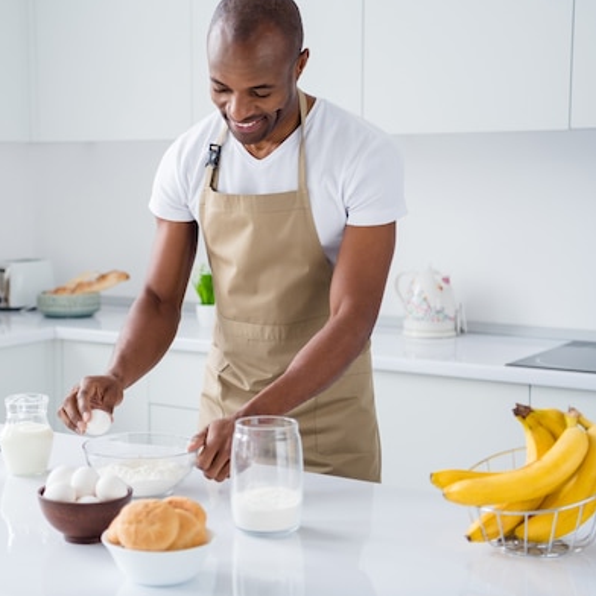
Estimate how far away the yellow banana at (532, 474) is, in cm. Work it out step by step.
Edges: (449, 501), (587, 433)
True span ≈ 19.8 cm
Span in the image = √((587 − 449)² + (501 − 433)²) = 154 px
Focal length ≈ 1230 px
Distance = focal length × true span / span in the image = 1230 × 19.8 / 154 = 158.1 cm
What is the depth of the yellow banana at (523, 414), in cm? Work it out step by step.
Edges: (441, 489), (539, 409)
True span ≈ 17.0 cm
Span in the image = √((539 − 441)² + (489 − 409)²) = 127 px
Distance = focal length × true span / span in the image = 1230 × 17.0 / 127 = 164.6 cm
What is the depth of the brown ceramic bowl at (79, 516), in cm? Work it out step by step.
Edges: (38, 498), (131, 499)
True span ≈ 12.6 cm
Span in the image = √((131 − 38)² + (499 − 498)²) = 93 px
Distance = focal length × true span / span in the image = 1230 × 12.6 / 93 = 166.6 cm
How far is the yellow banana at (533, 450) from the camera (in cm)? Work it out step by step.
Edges: (530, 406), (479, 542)
True span ≈ 19.3 cm
Span in the image = √((530 − 479)² + (542 − 406)²) = 145 px
Distance = focal length × true span / span in the image = 1230 × 19.3 / 145 = 163.7 cm
